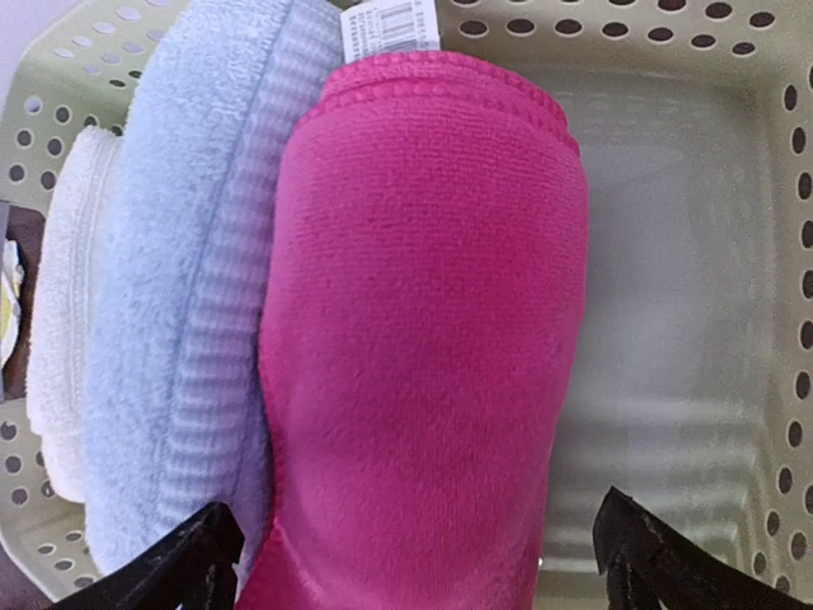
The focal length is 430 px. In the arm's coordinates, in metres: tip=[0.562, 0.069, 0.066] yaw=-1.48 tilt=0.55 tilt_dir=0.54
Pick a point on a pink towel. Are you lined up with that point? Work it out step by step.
Pink towel: pixel (422, 318)
Going straight down, the gripper lands at: (419, 533)
Gap right in the picture ~ 0.006 m
Gap up in the picture ~ 0.051 m
Picture right, in the arm's axes = (cos(yaw), sin(yaw)) = (cos(-1.48), sin(-1.48)) = (0.091, -0.996)
Picture up, in the arm's axes = (-sin(yaw), cos(yaw)) = (0.996, 0.091)
Move = gap right * picture right + gap up * picture up = 0.006 * (0.091, -0.996) + 0.051 * (0.996, 0.091) = (0.051, -0.001) m
Target = tip + move = (0.562, 0.069) + (0.051, -0.001) = (0.613, 0.068) m
Length of the move = sqrt(0.051**2 + (-0.001)**2) = 0.051 m
Lined up (within 0.02 m)? 0.051 >= 0.02, so no
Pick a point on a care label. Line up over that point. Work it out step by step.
Care label: pixel (379, 26)
Going straight down, the gripper lands at: (419, 533)
Gap right in the picture ~ -0.002 m
Gap up in the picture ~ 0.117 m
Picture right, in the arm's axes = (cos(yaw), sin(yaw)) = (cos(-1.48), sin(-1.48)) = (0.091, -0.996)
Picture up, in the arm's axes = (-sin(yaw), cos(yaw)) = (0.996, 0.091)
Move = gap right * picture right + gap up * picture up = -0.002 * (0.091, -0.996) + 0.117 * (0.996, 0.091) = (0.116, 0.013) m
Target = tip + move = (0.562, 0.069) + (0.116, 0.013) = (0.678, 0.082) m
Length of the move = sqrt(0.116**2 + 0.013**2) = 0.117 m
Lined up to begin with (within 0.02 m)? 0.117 >= 0.02, so no
